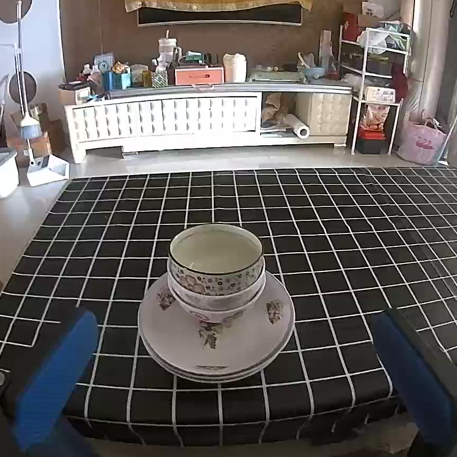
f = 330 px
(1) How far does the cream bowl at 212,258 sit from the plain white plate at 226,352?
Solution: About 4.2 in.
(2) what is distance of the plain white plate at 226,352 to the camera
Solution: About 13.2 in.
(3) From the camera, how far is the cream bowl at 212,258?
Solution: About 13.5 in.
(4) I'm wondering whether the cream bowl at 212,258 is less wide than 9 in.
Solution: Yes.
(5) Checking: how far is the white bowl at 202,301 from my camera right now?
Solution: About 12.5 in.
